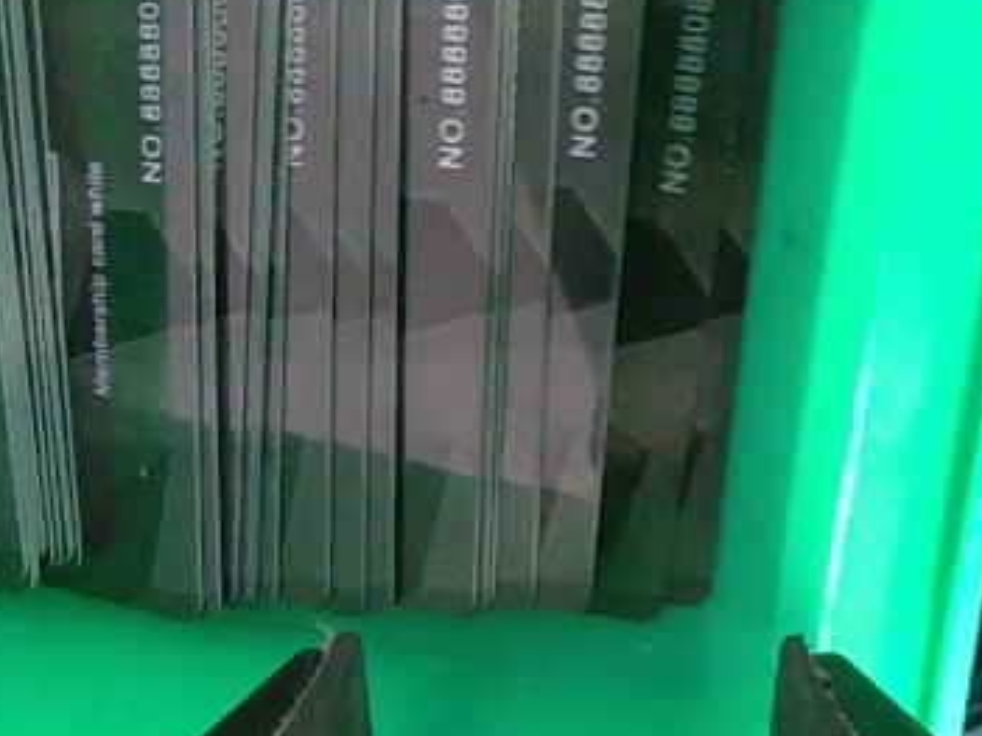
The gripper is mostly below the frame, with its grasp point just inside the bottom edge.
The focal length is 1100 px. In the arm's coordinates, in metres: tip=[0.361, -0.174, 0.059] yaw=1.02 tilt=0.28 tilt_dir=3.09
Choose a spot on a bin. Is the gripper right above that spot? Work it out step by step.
Bin: at (949, 74)
Going straight down, the gripper lands at: (613, 554)
Error right in the image ≈ 0.029 m
Error up in the image ≈ 0.053 m
Image right, in the arm's axes = (cos(yaw), sin(yaw)) = (cos(1.02), sin(1.02)) = (0.523, 0.852)
Image up, in the arm's axes = (-sin(yaw), cos(yaw)) = (-0.852, 0.523)
Move = error right × image right + error up × image up = 0.029 × (0.523, 0.852) + 0.053 × (-0.852, 0.523) = (-0.030, 0.052) m
New position = tip + move = (0.361, -0.174) + (-0.030, 0.052) = (0.331, -0.122) m
Length of the move = √((-0.030)² + 0.052²) = 0.060 m
Lined up (within 0.02 m)? 0.060 ≥ 0.02, so no
